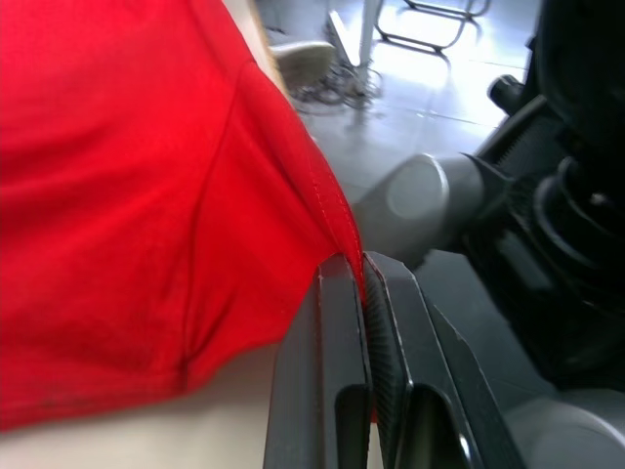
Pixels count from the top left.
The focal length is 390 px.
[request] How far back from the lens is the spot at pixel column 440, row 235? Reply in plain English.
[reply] Measured from the camera, the spot at pixel column 440, row 235 is 378 mm away.
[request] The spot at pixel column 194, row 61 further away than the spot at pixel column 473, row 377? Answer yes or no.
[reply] yes
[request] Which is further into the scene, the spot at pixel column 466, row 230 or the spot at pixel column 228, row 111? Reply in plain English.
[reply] When the spot at pixel column 466, row 230 and the spot at pixel column 228, row 111 are compared by camera distance, the farther is the spot at pixel column 466, row 230.
